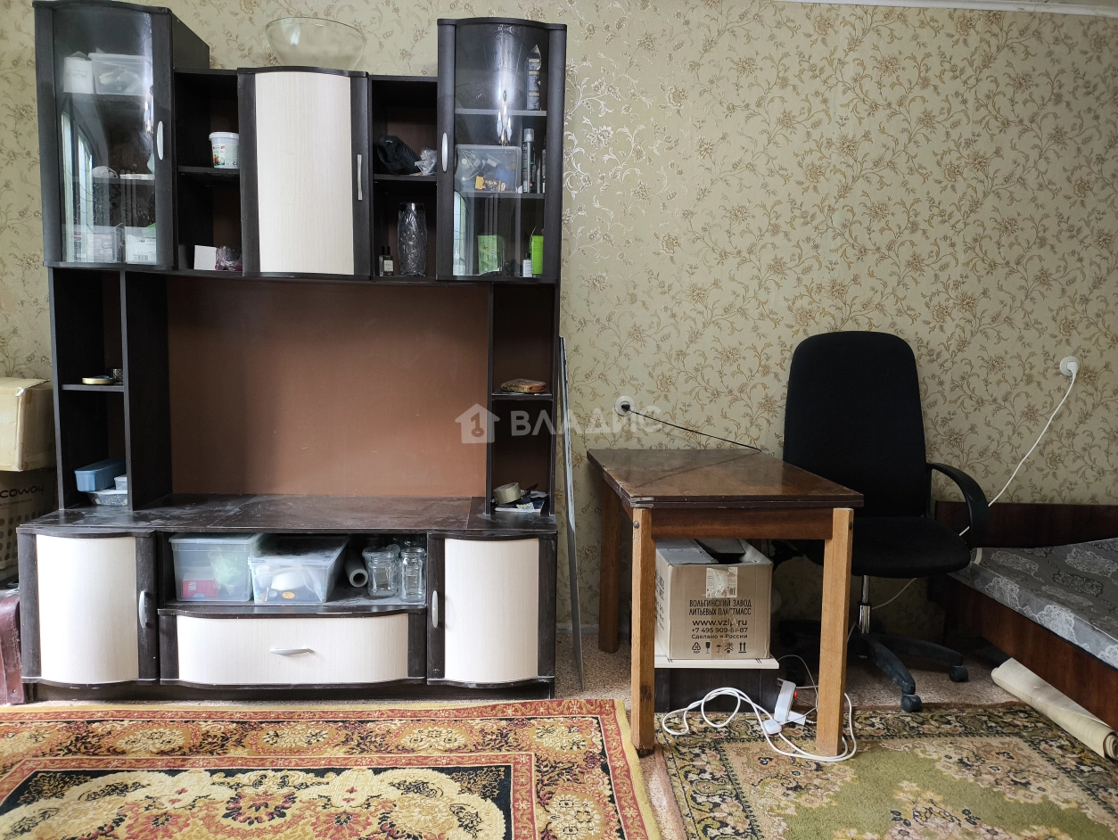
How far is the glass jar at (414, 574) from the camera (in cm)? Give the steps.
Edge pixels: (413, 546), (412, 602)
Real span ≈ 18.1 cm
Span in the image = √((413 − 412)² + (602 − 546)²) = 56 px
Focal length ≈ 810 px
Distance = focal length × real span / span in the image = 810 × 18.1 / 56 = 261.8 cm
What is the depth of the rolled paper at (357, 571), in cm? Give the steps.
Edge pixels: (348, 550), (361, 587)
Real span ≈ 13.8 cm
Span in the image = √((361 − 348)² + (587 − 550)²) = 39 px
Distance = focal length × real span / span in the image = 810 × 13.8 / 39 = 286.6 cm
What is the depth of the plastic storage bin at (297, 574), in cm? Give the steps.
Edge pixels: (248, 562), (342, 562)
Real span ≈ 31.6 cm
Span in the image = 342 − 248 = 94 px
Distance = focal length × real span / span in the image = 810 × 31.6 / 94 = 272.3 cm
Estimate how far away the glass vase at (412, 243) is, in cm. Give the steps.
Edge pixels: (412, 202), (412, 276)
Real span ≈ 24.8 cm
Span in the image = 276 − 202 = 74 px
Distance = focal length × real span / span in the image = 810 × 24.8 / 74 = 271.5 cm
